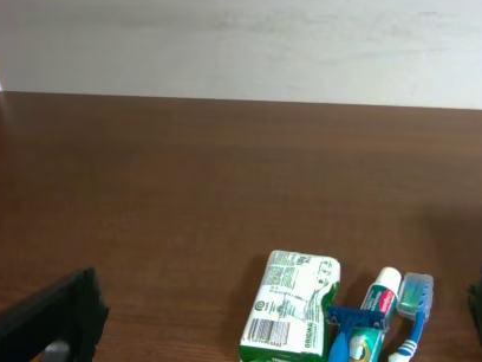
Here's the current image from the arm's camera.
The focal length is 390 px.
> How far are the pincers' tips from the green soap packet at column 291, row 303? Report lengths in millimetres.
174
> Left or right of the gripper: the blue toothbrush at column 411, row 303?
right
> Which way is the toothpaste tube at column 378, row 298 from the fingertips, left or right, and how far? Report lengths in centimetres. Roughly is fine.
right 6
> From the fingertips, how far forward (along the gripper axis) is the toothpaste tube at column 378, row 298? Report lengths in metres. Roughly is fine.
0.13
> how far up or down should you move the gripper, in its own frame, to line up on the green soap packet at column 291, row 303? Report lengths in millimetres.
down 132
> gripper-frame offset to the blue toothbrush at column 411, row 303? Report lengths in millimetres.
right 88, down 150, forward 130
